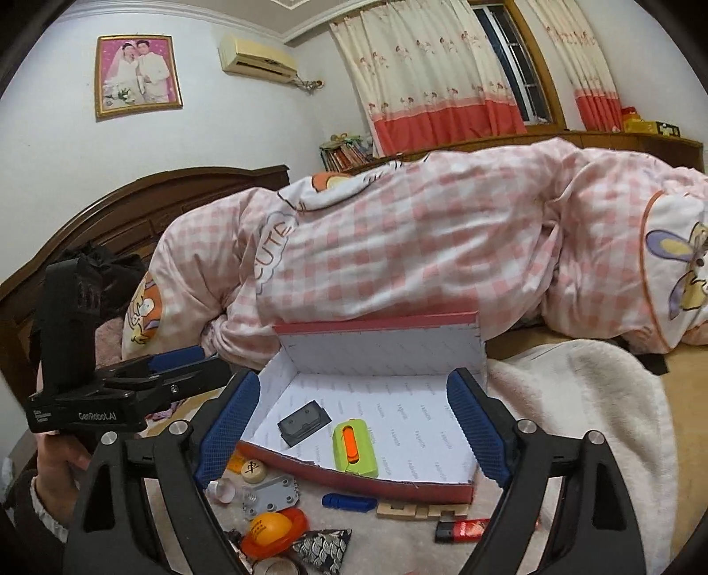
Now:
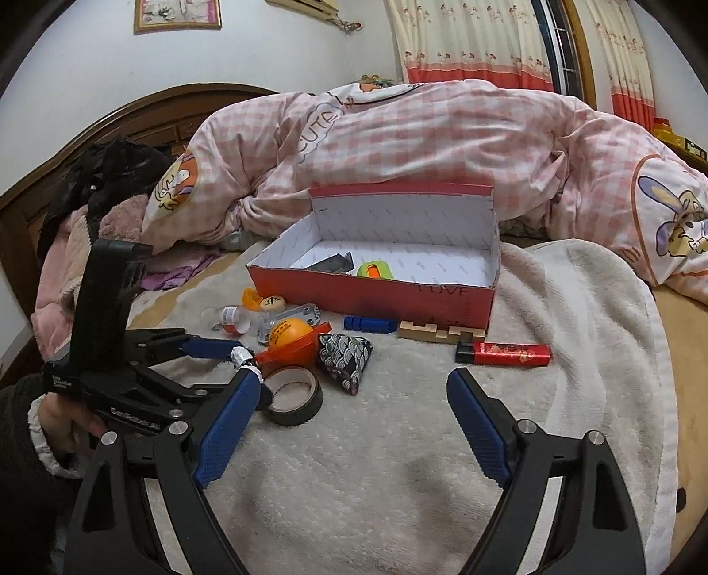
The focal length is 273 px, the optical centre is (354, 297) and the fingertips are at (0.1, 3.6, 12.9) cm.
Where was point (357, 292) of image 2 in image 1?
[333, 478]
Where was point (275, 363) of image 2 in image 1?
[258, 555]
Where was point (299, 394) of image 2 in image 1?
[285, 571]
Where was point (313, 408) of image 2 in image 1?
out of view
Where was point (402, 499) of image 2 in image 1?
out of view
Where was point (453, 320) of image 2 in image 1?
[434, 499]
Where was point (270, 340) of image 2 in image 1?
[251, 533]
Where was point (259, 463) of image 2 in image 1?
out of view
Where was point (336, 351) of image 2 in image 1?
[311, 554]
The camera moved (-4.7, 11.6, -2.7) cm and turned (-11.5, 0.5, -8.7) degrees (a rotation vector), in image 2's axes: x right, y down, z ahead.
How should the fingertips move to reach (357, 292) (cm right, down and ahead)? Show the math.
Same point in image 1: (333, 478)
Lens distortion: too large to triangulate
Estimated depth ~ 25.7 cm
Right of the camera = (x - centre x) * depth / focal length = (357 - 354) * 25.7 / 273 = 0.3 cm
Down from the camera = (y - centre y) * depth / focal length = (292 - 297) * 25.7 / 273 = -0.5 cm
From the fingertips = (right, down, depth) - fingertips = (0.3, -0.5, 25.7) - (0.1, 3.6, 12.9) = (0.2, -4.1, 12.8) cm
Between the fingers? no
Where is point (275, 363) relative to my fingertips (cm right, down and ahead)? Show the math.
Same point in image 1: (258, 555)
Lens distortion: too large to triangulate
Estimated depth ~ 20.1 cm
Right of the camera ~ -6.1 cm
Down from the camera ~ 5.1 cm
From the fingertips = (right, down, depth) - fingertips = (-6.1, 5.1, 20.1) - (0.1, 3.6, 12.9) = (-6.2, 1.5, 7.2) cm
Between the fingers? no
